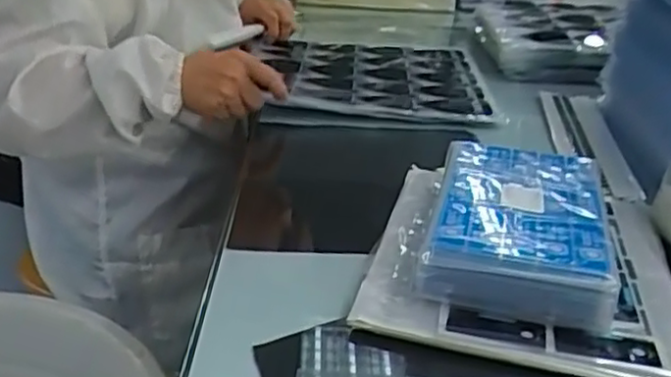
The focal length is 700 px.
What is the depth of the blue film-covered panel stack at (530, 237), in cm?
50.6
